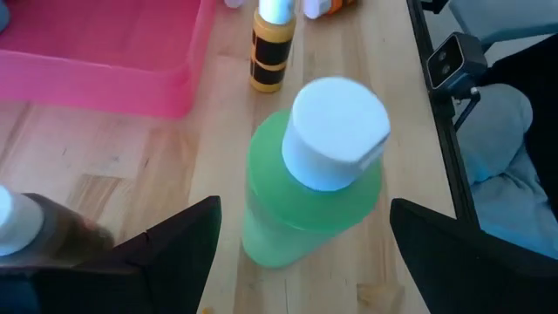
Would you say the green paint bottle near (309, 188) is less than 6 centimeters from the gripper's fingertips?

yes

